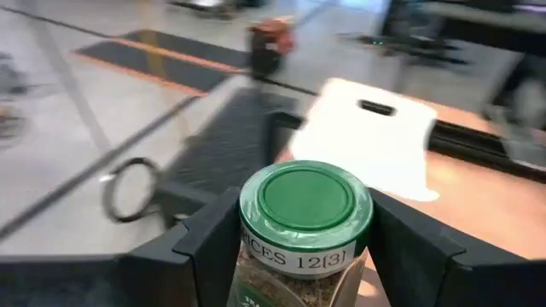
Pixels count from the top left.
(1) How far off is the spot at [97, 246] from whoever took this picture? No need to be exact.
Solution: 1.13 m
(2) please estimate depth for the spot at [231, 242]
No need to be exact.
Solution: 0.09 m
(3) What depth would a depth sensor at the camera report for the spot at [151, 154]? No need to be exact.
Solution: 1.57 m
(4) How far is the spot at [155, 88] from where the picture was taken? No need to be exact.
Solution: 2.13 m
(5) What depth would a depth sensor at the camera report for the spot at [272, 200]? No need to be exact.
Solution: 0.09 m
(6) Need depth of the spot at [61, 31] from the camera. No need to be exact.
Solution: 2.85 m
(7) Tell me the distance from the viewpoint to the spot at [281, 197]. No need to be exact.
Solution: 0.09 m
